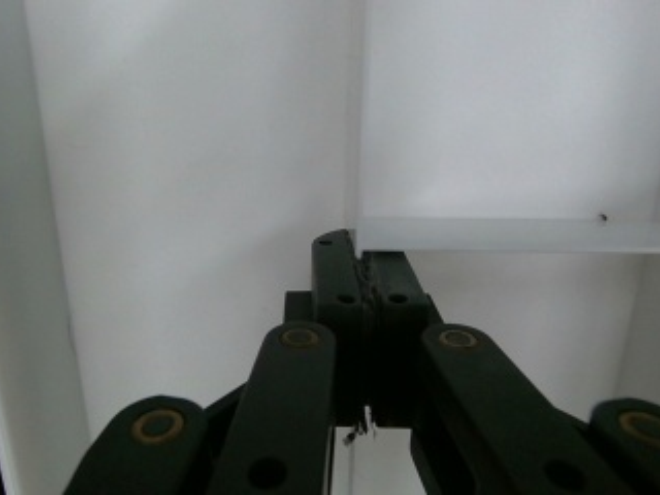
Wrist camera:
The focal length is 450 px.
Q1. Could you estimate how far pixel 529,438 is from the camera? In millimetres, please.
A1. 54

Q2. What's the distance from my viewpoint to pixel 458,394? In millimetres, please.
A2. 61

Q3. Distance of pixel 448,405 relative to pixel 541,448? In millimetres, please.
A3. 14

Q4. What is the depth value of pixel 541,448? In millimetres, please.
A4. 52

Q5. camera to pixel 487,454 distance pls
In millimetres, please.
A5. 53

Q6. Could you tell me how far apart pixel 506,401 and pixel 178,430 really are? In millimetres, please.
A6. 43

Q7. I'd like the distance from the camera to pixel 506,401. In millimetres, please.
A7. 60

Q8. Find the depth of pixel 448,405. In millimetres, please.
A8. 64

